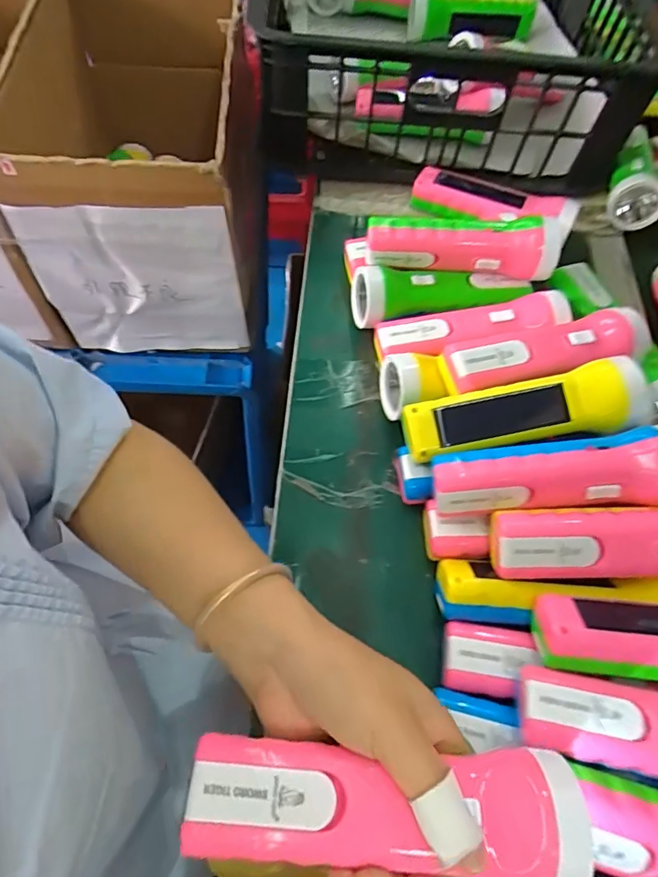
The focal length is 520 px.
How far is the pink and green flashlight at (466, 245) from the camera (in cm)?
45.0
